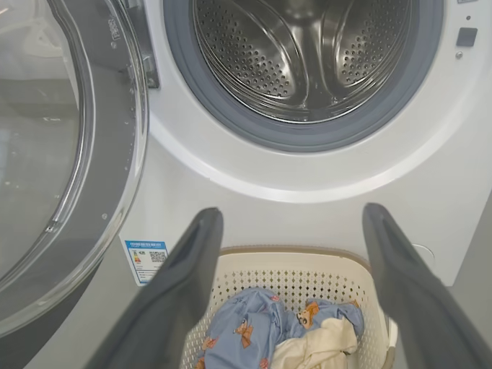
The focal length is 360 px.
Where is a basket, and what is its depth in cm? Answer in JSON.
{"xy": [306, 273], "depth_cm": 57.6}
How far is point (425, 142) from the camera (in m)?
0.499
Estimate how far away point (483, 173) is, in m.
0.511
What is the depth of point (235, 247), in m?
0.558
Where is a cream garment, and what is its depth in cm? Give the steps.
Pixel: (310, 357)
Endpoints: (274, 356), (349, 353)
Span in pixels = sqrt((349 - 274)**2 + (356 - 353)**2) = 75 px
Physical span ~ 10.3 cm
Distance = focal length * physical span / span in pixels = 360 * 10.3 / 75 = 49.4 cm
